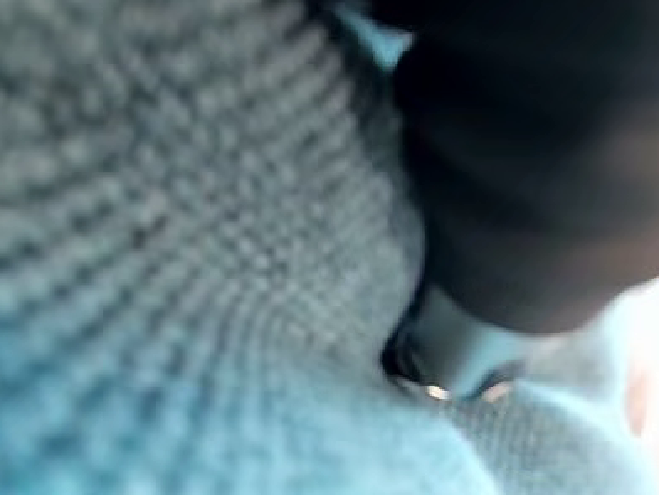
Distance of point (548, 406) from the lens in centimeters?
around 9.9 cm
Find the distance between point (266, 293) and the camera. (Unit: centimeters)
around 6.3 cm
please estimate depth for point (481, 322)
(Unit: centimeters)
around 7.8 cm
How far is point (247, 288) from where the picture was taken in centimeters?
around 6.1 cm
